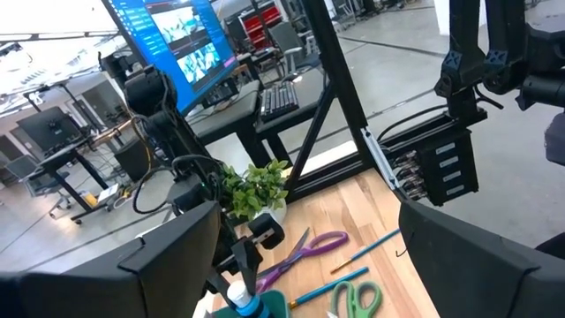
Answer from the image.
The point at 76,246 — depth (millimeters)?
Somewhere near 3481mm.
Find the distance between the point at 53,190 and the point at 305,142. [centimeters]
Just about 550.0cm.
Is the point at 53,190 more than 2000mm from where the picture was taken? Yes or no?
Yes
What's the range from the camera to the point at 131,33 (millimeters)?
828mm from the camera.
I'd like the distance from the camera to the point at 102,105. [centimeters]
Its depth is about 487.6cm.
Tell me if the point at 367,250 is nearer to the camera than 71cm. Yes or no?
Yes
